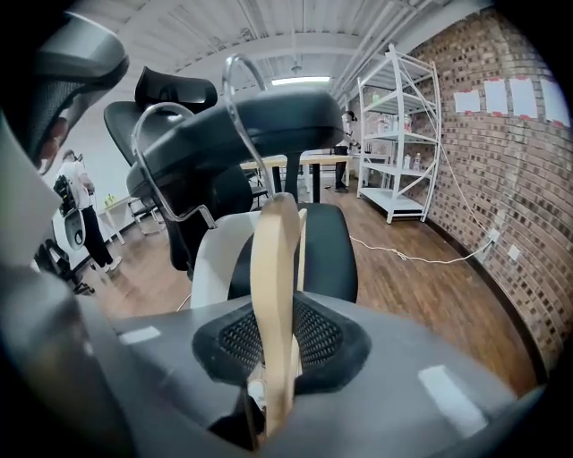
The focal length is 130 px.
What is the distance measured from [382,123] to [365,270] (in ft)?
5.54

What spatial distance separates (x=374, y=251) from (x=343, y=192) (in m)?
1.62

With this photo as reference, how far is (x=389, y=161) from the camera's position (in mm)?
1810

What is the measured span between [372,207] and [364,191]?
0.27 meters

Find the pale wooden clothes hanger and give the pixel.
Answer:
[274,259]

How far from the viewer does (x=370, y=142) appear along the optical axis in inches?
79.44

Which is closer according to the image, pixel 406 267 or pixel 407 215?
pixel 406 267

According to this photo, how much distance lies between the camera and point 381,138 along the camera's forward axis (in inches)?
51.48

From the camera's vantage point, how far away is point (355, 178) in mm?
3177

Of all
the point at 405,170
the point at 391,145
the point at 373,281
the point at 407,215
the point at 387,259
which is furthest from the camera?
the point at 391,145

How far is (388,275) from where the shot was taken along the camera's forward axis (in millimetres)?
776

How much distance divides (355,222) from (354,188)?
58.46 inches

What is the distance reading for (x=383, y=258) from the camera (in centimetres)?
91.2

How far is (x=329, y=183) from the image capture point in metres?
2.98

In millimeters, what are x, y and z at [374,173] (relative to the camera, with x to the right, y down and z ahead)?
(1827, -1075, 2426)

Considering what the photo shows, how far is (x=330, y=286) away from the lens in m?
0.25

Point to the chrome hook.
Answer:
[233,110]

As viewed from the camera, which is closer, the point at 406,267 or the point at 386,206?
the point at 406,267

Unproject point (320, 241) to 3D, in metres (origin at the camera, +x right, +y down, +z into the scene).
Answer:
(0.098, 0.045, 0.381)
